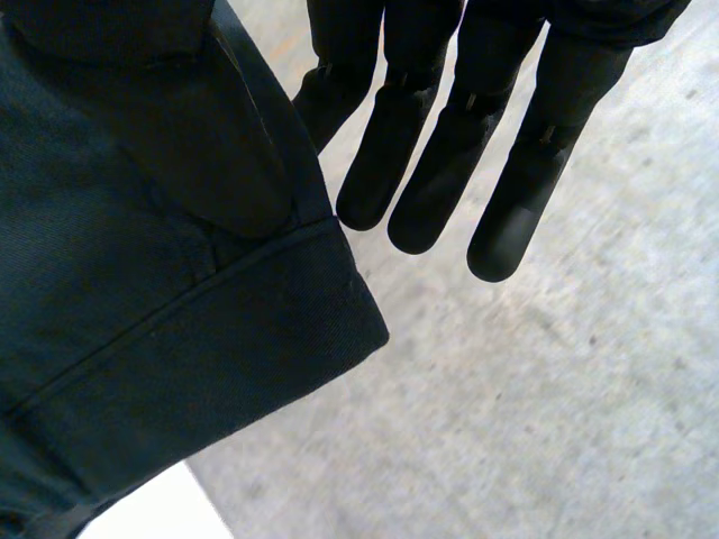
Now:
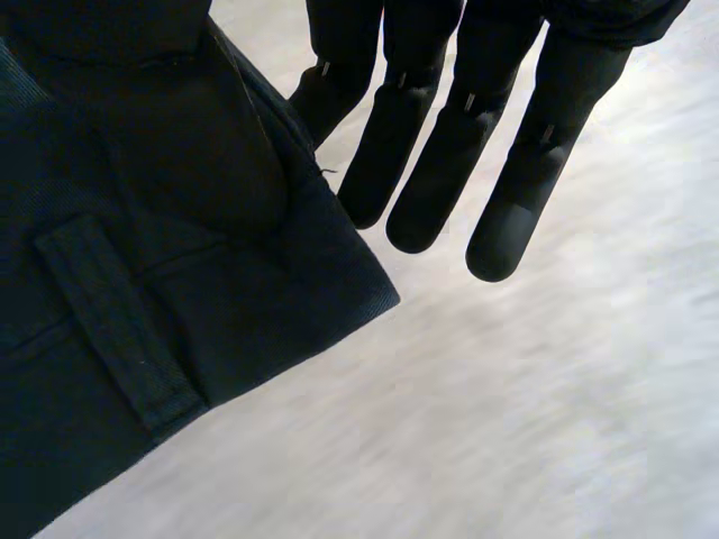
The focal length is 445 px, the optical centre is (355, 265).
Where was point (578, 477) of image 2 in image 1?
[582, 469]
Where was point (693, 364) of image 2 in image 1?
[689, 369]
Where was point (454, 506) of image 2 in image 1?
[480, 493]
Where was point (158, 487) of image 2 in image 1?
[272, 482]
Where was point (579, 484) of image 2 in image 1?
[584, 474]
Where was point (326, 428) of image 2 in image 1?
[379, 437]
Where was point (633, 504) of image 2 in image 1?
[633, 490]
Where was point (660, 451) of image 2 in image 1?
[657, 446]
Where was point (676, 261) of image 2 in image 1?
[671, 276]
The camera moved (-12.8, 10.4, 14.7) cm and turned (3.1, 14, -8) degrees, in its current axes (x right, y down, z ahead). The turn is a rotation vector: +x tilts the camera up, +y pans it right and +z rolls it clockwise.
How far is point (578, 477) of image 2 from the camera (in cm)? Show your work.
Same point in image 1: (582, 469)
Lens distortion: small
With the camera's turn undone = (582, 469) rotated by (-3.1, -14, 8) degrees = (433, 502)
Parallax in x = 433 − 578 = -145 px
Pixels from centre = 433 − 355 = 78 px
Depth = (focal length × move right − pixels from centre × move ahead) / parallax = (445 × (-12.8) − 78 × 14.7) / (-145) = (-5696 − 1146.6) / (-145) = -6842.6 / (-145) = 47.2 cm
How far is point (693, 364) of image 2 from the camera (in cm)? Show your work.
Same point in image 1: (689, 369)
Lens distortion: small
With the camera's turn undone = (689, 369) rotated by (-3.1, -14, 8) degrees = (530, 413)
Parallax in x = 530 − 693 = -163 px
Pixels from centre = 530 − 355 = 175 px
Depth = (focal length × move right − pixels from centre × move ahead) / parallax = (445 × (-12.8) − 175 × 14.7) / (-163) = (-5696 − 2572.5) / (-163) = -8268.5 / (-163) = 50.7 cm
